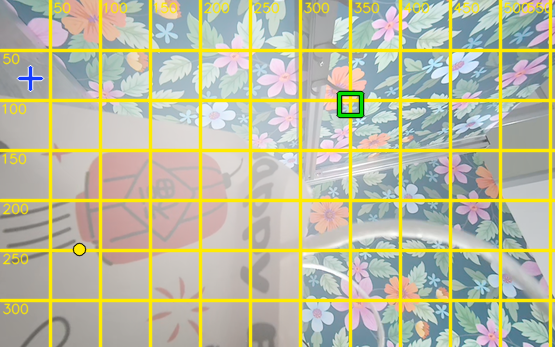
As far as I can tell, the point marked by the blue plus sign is 344 mm from the camera.
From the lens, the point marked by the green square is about 679 mm away.
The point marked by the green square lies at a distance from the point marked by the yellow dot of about 649 mm.
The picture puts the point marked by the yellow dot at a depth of 94 mm.
